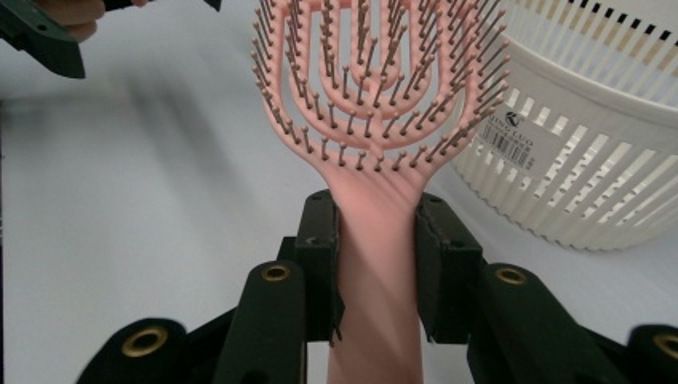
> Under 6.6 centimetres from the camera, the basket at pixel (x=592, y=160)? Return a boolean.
False
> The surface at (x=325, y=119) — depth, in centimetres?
8.3
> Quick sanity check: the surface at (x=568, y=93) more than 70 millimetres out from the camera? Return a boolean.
True
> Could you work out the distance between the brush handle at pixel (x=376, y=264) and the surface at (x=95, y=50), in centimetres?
41.1
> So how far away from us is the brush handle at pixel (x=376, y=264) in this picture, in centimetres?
7.9
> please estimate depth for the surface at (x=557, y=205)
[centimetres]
17.7
